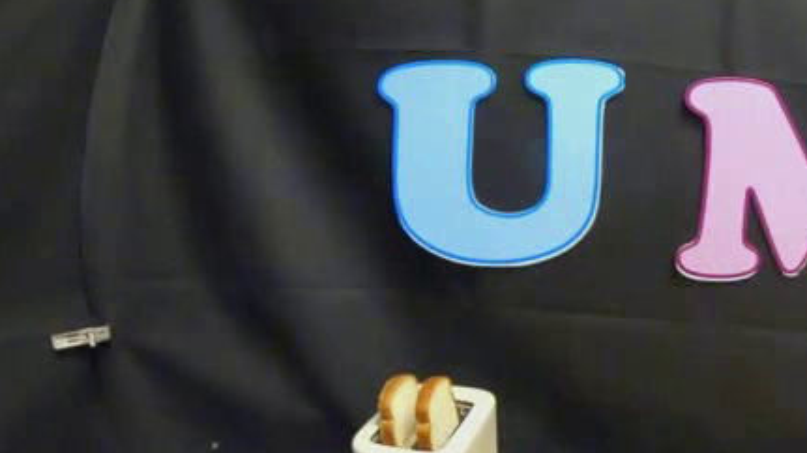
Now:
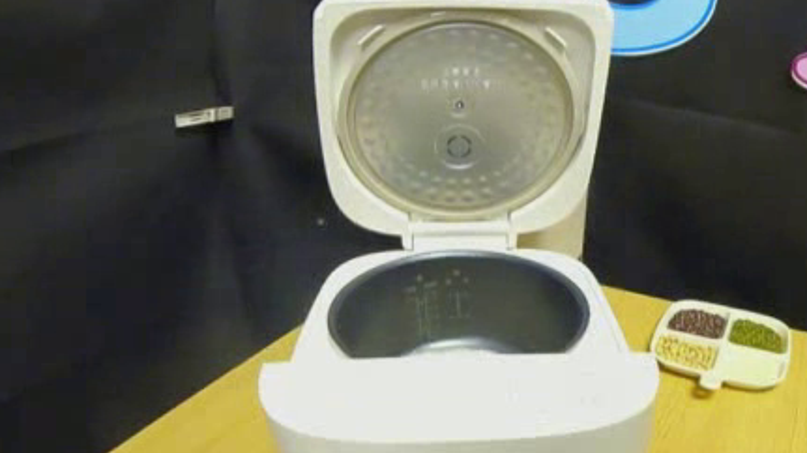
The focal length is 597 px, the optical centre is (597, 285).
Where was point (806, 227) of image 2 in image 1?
[705, 405]
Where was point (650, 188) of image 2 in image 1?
[554, 396]
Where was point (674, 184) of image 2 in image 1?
[574, 383]
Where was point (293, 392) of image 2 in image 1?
out of view
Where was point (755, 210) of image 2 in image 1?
[655, 397]
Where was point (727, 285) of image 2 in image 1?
out of view
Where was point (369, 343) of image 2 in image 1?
out of view
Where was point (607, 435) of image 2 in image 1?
out of view
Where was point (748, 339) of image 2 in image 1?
out of view
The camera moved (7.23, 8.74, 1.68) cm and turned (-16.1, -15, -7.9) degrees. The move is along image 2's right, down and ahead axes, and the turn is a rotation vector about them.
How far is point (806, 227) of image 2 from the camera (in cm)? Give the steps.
Same point in image 1: (705, 405)
Lens distortion: too large to triangulate
Depth: about 76.3 cm
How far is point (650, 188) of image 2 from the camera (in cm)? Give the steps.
Same point in image 1: (554, 396)
Lens distortion: too large to triangulate
Depth: about 80.2 cm
